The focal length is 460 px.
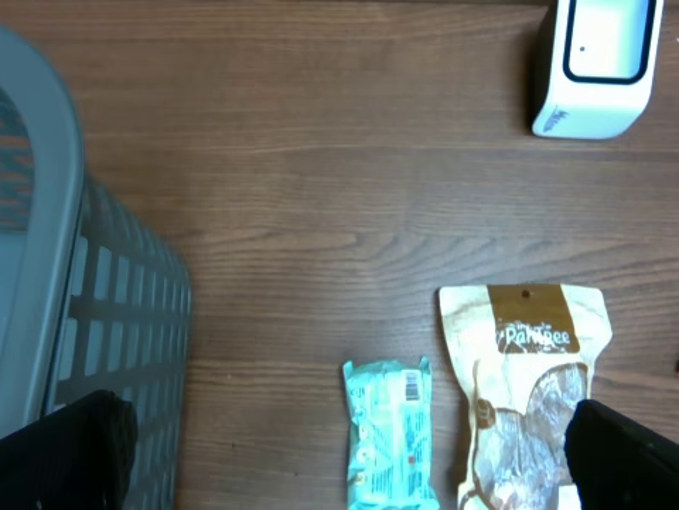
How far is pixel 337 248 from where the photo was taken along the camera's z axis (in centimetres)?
43.9

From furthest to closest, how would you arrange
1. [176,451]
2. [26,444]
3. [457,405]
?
1. [457,405]
2. [176,451]
3. [26,444]

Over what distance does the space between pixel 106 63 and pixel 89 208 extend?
35.5cm

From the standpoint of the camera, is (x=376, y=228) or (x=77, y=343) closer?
(x=77, y=343)

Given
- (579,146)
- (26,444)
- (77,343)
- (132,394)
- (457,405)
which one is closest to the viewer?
(26,444)

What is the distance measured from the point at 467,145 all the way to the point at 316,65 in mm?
175

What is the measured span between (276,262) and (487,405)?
22.4cm

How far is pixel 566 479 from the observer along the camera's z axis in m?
0.36

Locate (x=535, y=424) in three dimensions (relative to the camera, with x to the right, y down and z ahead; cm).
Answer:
(15.9, 13.7, 36.8)

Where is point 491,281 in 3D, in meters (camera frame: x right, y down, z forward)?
(0.143, 0.025, 0.429)

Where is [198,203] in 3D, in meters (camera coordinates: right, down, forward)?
(-0.137, -0.050, 0.452)

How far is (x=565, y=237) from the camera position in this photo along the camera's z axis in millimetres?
435

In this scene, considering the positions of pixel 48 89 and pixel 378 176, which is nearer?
pixel 48 89

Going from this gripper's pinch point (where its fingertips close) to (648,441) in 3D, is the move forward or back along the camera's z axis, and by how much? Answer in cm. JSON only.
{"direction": "back", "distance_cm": 2.2}

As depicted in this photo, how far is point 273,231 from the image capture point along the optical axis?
1.457 feet

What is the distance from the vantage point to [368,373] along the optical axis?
400 mm

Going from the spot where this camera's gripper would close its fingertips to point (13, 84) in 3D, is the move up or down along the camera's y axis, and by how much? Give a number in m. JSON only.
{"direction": "up", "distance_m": 0.085}

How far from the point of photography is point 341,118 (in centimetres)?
46.4

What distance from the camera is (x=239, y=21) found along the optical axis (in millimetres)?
487

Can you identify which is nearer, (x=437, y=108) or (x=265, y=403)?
(x=265, y=403)

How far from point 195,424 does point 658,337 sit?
1.413ft

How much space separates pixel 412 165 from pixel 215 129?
0.20 meters

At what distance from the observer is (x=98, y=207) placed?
0.724 ft

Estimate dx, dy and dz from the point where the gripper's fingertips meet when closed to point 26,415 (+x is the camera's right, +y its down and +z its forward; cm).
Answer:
(-8.8, 1.1, 3.3)

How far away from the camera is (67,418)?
0.08m

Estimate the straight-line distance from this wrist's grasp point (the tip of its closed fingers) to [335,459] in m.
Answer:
0.34

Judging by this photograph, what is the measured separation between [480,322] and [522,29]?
313 millimetres
